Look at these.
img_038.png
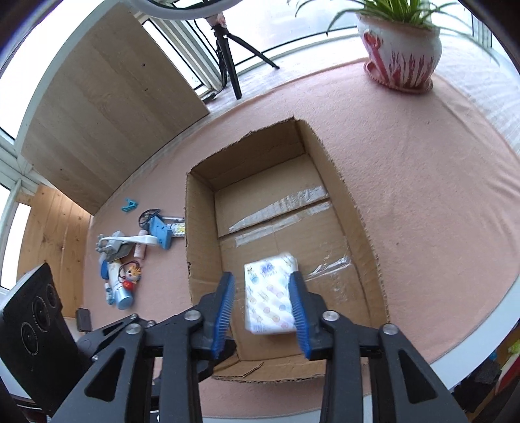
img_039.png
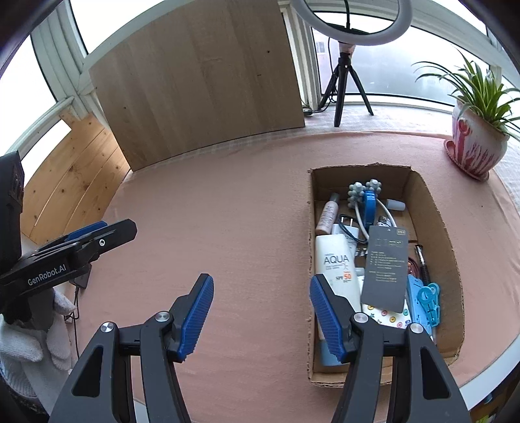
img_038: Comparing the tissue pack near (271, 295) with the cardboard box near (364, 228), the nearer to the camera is the cardboard box.
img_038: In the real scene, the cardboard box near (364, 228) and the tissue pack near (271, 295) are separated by 0.103 metres, point to point.
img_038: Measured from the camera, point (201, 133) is 0.389 metres away.
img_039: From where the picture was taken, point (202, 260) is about 0.297 metres away.
